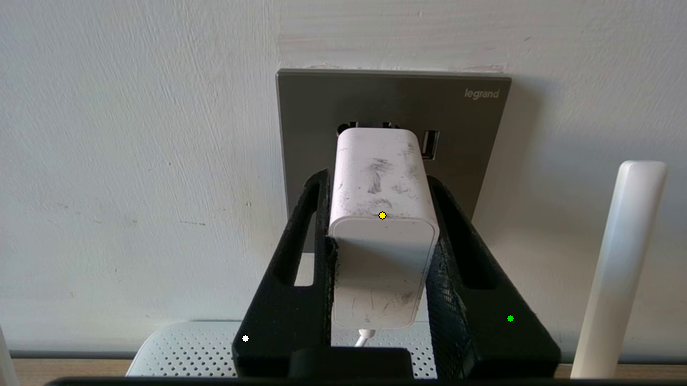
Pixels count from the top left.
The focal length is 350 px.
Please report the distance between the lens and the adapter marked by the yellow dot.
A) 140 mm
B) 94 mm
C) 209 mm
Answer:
B) 94 mm
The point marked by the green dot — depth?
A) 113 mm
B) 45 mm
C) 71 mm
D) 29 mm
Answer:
C) 71 mm
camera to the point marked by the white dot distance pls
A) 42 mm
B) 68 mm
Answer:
B) 68 mm
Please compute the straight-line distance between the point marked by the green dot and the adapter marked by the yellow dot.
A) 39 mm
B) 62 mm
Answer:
A) 39 mm
